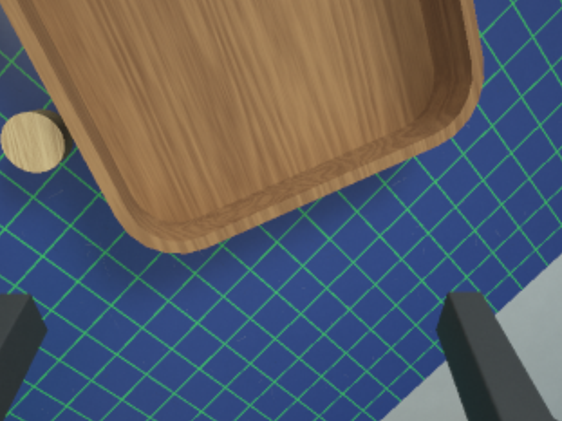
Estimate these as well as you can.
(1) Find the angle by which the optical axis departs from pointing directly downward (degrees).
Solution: roughly 20 deg
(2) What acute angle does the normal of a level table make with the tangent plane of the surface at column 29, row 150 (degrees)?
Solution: roughly 90 deg
